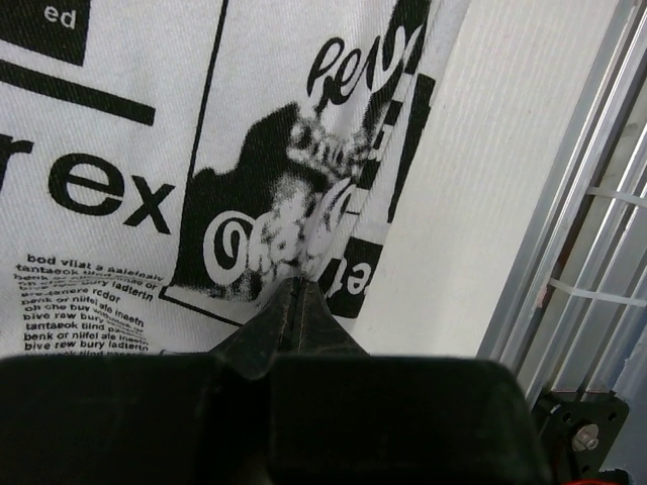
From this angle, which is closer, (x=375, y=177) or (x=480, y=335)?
(x=375, y=177)

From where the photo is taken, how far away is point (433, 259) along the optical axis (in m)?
0.170

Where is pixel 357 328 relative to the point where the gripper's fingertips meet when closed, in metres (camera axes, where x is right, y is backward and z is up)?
(0.023, -0.020, -0.018)

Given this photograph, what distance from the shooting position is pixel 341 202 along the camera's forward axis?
5.89 inches

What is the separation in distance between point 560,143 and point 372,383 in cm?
18.1

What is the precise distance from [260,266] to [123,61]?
0.259 ft

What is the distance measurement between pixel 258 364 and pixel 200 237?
3.02 inches

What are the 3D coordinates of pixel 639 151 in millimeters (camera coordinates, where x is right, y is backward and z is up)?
(152, -185, 45)

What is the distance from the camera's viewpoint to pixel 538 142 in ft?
0.550

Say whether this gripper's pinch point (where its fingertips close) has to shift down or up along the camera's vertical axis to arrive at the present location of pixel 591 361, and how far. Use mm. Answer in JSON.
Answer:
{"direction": "down", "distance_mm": 51}

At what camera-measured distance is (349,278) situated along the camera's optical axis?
16.1 cm

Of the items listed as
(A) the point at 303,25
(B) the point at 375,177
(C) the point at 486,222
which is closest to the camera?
(A) the point at 303,25

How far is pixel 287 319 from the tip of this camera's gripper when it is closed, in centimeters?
4.6

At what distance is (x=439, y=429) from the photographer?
3.1 centimetres

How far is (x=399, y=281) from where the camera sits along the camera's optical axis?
168mm

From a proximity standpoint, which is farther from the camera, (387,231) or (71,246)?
(387,231)

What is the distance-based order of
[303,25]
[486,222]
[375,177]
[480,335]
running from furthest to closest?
[480,335] → [486,222] → [375,177] → [303,25]

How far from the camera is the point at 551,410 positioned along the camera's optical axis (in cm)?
22.4

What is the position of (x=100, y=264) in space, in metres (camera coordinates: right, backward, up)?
(-0.073, -0.134, -0.006)

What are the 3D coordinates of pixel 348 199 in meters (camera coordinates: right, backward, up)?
(0.012, -0.150, 0.018)

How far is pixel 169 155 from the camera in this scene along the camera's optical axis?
0.128 meters

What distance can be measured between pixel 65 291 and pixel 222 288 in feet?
0.171

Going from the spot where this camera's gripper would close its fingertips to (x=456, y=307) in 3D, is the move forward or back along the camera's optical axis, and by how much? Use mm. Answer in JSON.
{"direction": "forward", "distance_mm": 34}

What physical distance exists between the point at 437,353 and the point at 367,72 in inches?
5.08

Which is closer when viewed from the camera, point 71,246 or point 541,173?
point 71,246

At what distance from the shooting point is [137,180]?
0.128m

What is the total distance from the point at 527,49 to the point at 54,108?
0.547 ft
